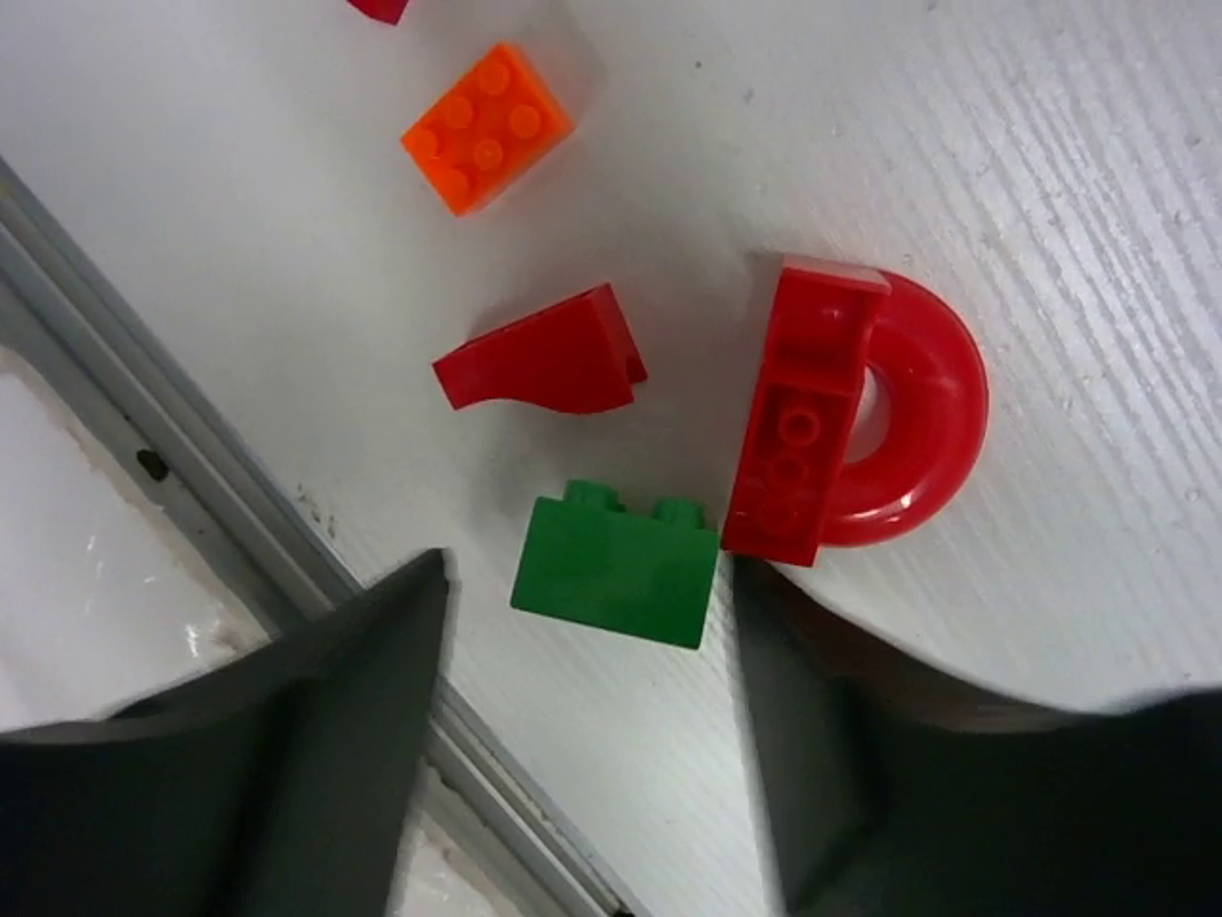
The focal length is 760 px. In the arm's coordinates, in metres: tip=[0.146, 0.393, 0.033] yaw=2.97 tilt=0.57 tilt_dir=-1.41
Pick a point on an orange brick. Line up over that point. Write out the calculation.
Orange brick: pixel (493, 125)
Spot straight below the gripper: (588, 561)
Error right in the image ≈ -0.012 m
Error up in the image ≈ 0.079 m
Image right, in the arm's axes = (cos(yaw), sin(yaw)) = (cos(2.97), sin(2.97)) = (-0.985, 0.171)
Image up, in the arm's axes = (-sin(yaw), cos(yaw)) = (-0.171, -0.985)
Move = error right × image right + error up × image up = -0.012 × (-0.985, 0.171) + 0.079 × (-0.171, -0.985) = (-0.002, -0.080) m
Goal = tip + move = (0.146, 0.393) + (-0.002, -0.080) = (0.144, 0.313) m
Length of the move = √((-0.002)² + (-0.080)²) = 0.080 m
Lined up before moving (within 0.02 m)? 0.080 ≥ 0.02, so no
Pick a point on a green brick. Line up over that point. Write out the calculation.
Green brick: pixel (608, 568)
Spot straight below the gripper: (588, 561)
Error right in the image ≈ 0.009 m
Error up in the image ≈ 0.011 m
Image right, in the arm's axes = (cos(yaw), sin(yaw)) = (cos(2.97), sin(2.97)) = (-0.985, 0.171)
Image up, in the arm's axes = (-sin(yaw), cos(yaw)) = (-0.171, -0.985)
Move = error right × image right + error up × image up = 0.009 × (-0.985, 0.171) + 0.011 × (-0.171, -0.985) = (-0.011, -0.009) m
Goal = tip + move = (0.146, 0.393) + (-0.011, -0.009) = (0.135, 0.384) m
Length of the move = √((-0.011)² + (-0.009)²) = 0.014 m
Lined up before moving (within 0.02 m)? 0.014 < 0.02, so yes
